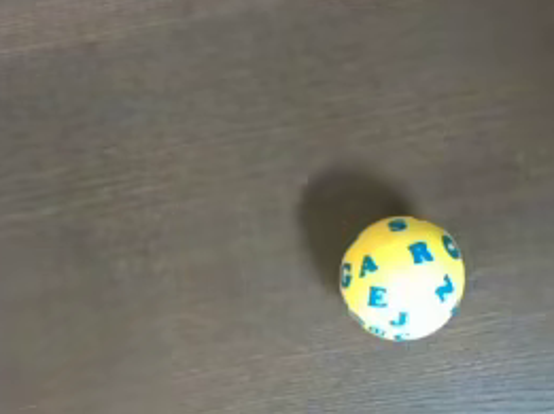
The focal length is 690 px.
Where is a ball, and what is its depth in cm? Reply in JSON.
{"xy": [404, 260], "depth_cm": 34.5}
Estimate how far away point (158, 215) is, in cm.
40.3
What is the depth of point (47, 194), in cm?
40.1
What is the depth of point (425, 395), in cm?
40.5
